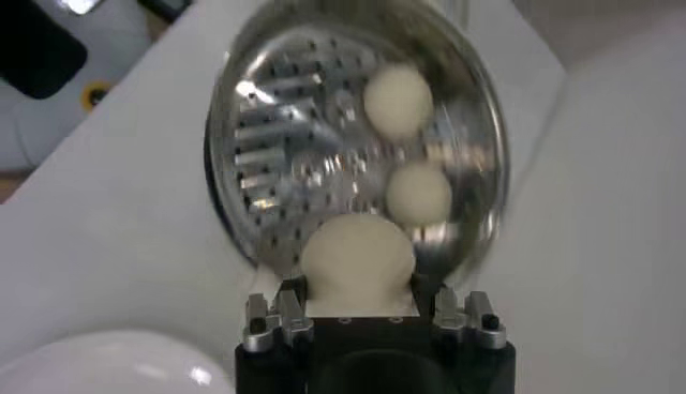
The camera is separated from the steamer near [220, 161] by 12.0 inches.
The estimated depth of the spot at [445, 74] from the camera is 15.7 inches.
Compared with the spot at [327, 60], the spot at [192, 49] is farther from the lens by 3.4 inches.
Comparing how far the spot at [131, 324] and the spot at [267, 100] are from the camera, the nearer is the spot at [267, 100].
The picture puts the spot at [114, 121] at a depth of 16.5 inches.
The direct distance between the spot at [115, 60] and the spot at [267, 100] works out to 28.1 inches.
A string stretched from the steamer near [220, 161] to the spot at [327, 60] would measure 6.4 inches.
